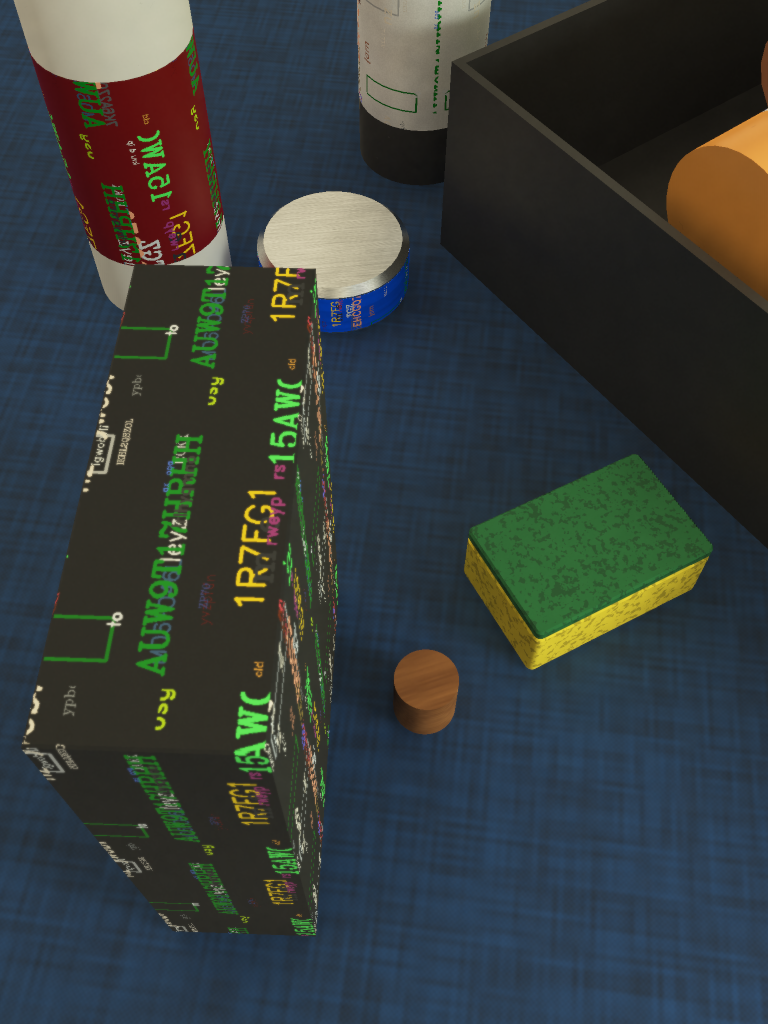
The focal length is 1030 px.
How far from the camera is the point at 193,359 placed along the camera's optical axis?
0.973 feet

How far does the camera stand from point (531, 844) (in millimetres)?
424

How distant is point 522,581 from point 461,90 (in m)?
0.26

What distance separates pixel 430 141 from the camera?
620 mm

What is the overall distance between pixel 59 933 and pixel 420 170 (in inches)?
18.42

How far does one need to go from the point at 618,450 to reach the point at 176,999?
0.33 meters

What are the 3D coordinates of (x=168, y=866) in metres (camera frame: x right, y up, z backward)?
(-0.067, -0.110, -0.320)

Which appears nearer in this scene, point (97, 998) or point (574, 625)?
point (97, 998)

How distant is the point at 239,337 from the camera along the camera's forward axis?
0.30m

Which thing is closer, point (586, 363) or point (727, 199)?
point (727, 199)

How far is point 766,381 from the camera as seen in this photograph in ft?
1.46

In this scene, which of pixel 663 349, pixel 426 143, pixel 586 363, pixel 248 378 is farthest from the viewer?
pixel 426 143

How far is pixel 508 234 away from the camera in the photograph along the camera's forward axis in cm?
55.2

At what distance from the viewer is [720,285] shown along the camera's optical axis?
0.44 meters

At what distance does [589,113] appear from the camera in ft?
1.99

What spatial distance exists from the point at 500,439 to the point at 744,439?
0.12 meters

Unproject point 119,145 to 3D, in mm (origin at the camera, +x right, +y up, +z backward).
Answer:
(-125, 173, -486)

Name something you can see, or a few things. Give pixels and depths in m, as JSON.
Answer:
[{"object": "can", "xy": [342, 255], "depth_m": 0.563}, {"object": "sponge", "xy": [584, 559], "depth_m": 0.455}]
